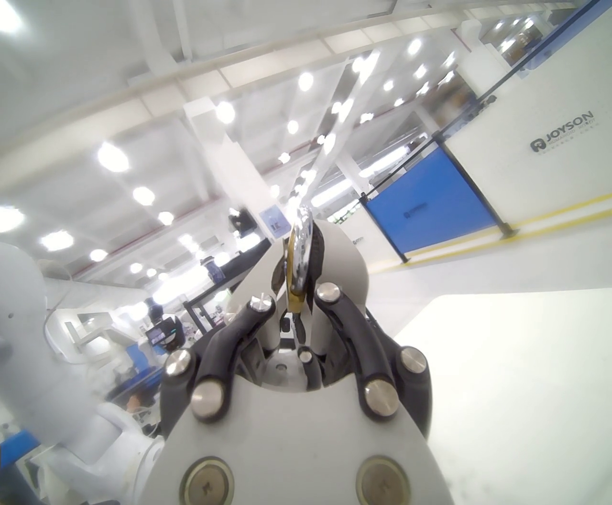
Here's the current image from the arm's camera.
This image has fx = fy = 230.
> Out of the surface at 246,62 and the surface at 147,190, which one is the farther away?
the surface at 147,190
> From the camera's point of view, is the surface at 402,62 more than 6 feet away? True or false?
true
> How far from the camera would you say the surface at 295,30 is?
8.7 feet
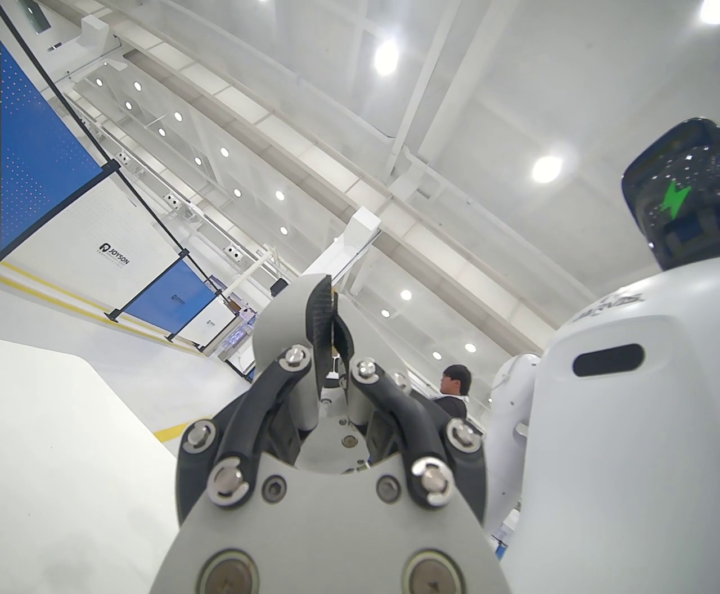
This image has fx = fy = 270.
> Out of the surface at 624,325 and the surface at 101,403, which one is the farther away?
the surface at 101,403
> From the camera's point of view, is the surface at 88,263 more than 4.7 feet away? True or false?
true
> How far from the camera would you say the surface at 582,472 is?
0.7 feet
